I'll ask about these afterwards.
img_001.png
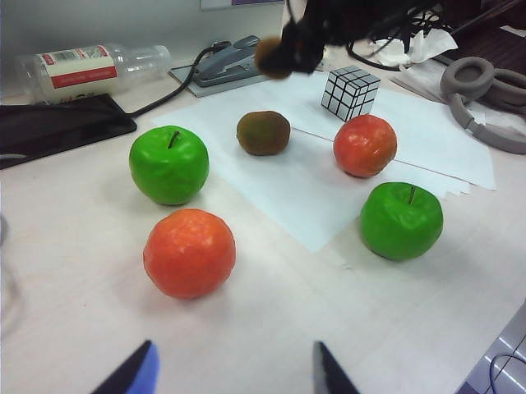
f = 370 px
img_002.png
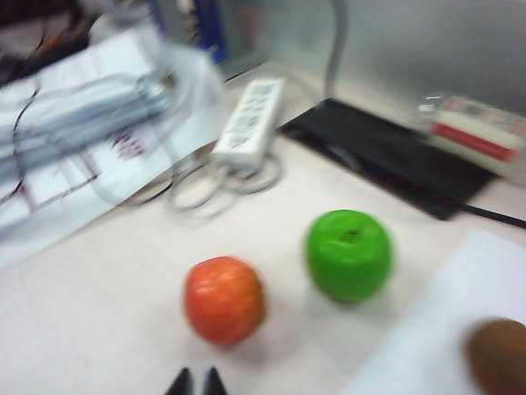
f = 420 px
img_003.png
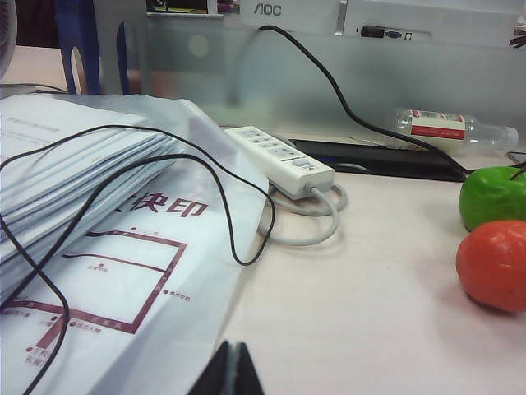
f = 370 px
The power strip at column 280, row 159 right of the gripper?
Yes.

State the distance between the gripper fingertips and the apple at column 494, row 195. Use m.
0.374

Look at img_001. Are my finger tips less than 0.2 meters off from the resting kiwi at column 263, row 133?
No.

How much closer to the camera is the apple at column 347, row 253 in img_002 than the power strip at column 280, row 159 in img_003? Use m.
0.125

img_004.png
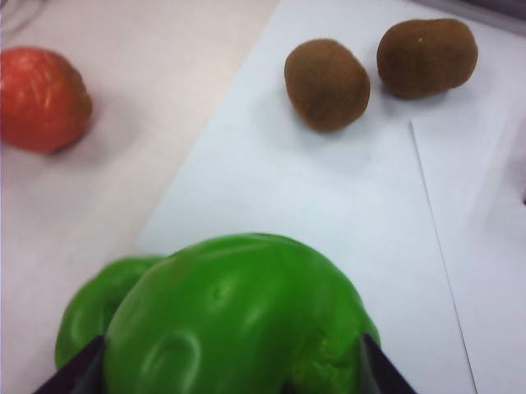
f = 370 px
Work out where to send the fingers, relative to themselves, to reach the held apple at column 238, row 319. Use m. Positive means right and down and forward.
[0.003, -0.017, -0.007]

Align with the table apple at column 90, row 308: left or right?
left

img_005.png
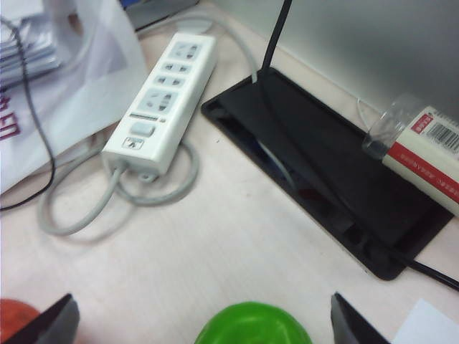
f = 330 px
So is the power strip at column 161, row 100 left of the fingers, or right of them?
left

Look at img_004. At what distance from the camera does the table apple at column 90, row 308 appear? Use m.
0.180

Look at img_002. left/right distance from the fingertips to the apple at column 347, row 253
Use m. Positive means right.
0.094

